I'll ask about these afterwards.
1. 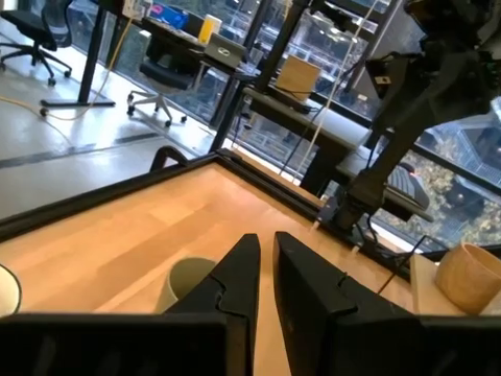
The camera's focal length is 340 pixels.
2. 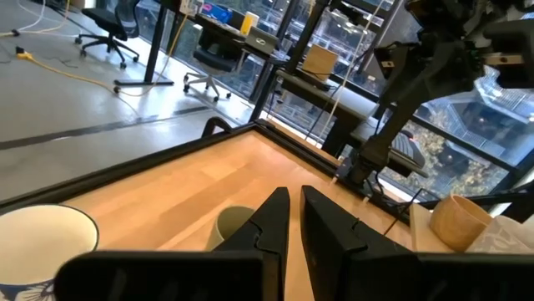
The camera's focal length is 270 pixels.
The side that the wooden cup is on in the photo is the right.
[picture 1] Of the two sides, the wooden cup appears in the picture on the right.
